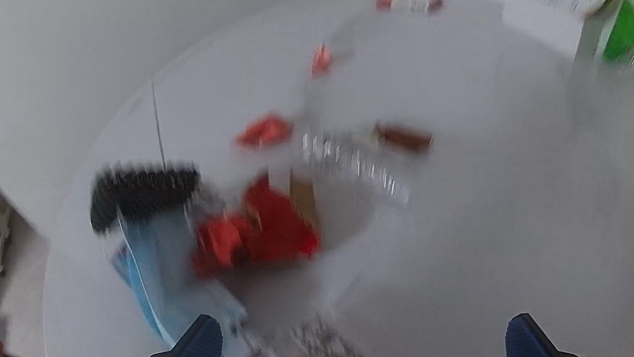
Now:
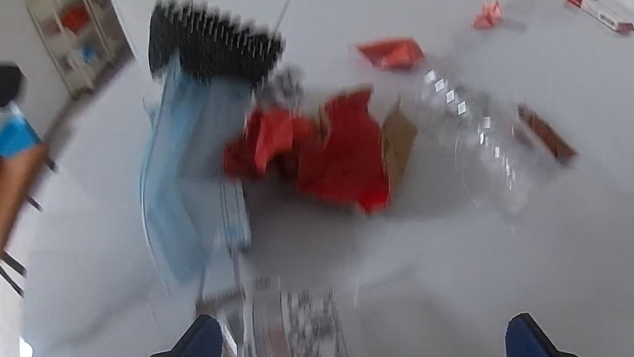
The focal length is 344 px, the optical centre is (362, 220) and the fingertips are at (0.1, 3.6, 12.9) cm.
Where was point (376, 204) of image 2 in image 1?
[313, 247]
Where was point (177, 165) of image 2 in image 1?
[161, 290]
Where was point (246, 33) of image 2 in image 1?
[170, 174]
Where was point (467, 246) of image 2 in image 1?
[386, 245]
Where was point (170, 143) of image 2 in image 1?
[148, 277]
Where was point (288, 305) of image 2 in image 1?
[297, 336]
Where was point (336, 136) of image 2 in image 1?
[262, 217]
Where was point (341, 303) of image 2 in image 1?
[327, 319]
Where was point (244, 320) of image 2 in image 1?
out of view
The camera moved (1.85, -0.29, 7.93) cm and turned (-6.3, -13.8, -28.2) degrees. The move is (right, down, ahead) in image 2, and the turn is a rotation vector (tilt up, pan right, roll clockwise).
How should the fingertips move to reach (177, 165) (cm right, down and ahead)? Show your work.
Match in image 1: (161, 290)
Lens distortion: too large to triangulate
Depth by eye ≈ 20.7 cm
Right of the camera ≈ -12.6 cm
Down from the camera ≈ -3.7 cm
Offset = (right, down, depth) − fingertips = (-12.6, -3.7, 20.7) − (0.1, 3.6, 12.9) = (-12.7, -7.3, 7.8) cm
Between the fingers? no
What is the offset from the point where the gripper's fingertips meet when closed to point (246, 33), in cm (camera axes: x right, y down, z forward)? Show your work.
Match in image 1: (170, 174)
Lens distortion: too large to triangulate
Depth by eye ≈ 18.3 cm
Right of the camera ≈ -7.2 cm
Down from the camera ≈ -11.6 cm
Offset = (right, down, depth) − fingertips = (-7.2, -11.6, 18.3) − (0.1, 3.6, 12.9) = (-7.3, -15.2, 5.4) cm
Between the fingers? no
